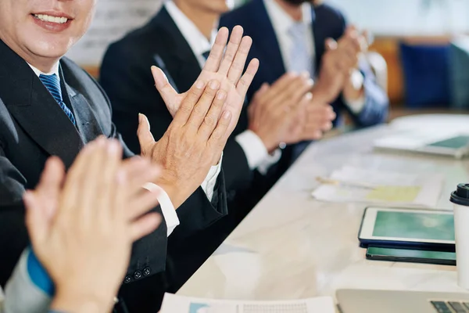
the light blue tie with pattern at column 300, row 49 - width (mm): 67
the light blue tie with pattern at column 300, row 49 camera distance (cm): 375.7
